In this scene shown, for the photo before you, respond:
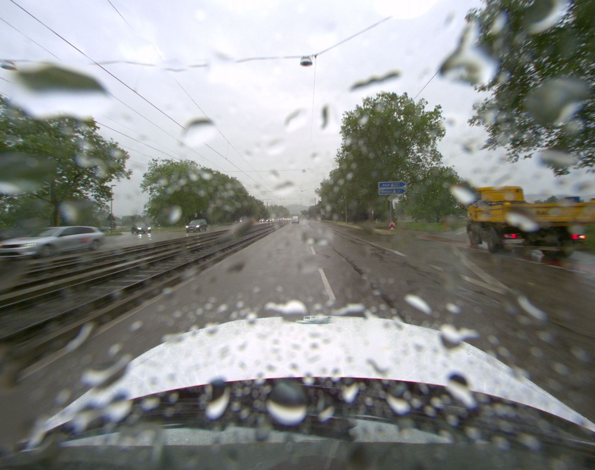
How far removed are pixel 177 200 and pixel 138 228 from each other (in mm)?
13792

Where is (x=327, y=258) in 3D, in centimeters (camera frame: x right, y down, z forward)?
(111, 84, 986)

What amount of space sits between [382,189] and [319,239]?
31.1 ft

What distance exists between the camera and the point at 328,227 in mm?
36626

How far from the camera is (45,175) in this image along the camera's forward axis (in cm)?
2190

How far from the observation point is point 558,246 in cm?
908

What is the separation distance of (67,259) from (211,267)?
23.2 feet

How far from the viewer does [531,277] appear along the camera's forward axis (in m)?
6.33

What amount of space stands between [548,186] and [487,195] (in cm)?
496

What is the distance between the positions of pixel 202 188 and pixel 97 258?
43.4 m

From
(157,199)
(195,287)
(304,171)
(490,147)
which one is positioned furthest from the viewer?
(157,199)

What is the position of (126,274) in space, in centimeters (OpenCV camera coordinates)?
(-529, 119, 860)

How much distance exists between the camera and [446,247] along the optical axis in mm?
12820

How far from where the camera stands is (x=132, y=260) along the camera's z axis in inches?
449

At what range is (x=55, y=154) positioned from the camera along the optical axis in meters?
23.1

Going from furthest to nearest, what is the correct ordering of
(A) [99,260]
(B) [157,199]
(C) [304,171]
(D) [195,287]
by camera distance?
(B) [157,199] > (C) [304,171] > (A) [99,260] > (D) [195,287]

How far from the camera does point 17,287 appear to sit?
694cm

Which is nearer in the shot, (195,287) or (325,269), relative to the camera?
(195,287)

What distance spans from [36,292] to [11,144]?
25.5 metres

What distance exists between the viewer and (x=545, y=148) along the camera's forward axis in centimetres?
1882

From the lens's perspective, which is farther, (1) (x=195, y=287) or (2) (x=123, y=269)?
(2) (x=123, y=269)

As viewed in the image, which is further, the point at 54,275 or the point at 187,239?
the point at 187,239

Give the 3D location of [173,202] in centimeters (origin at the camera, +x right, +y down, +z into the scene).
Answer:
(-2321, -616, 5092)
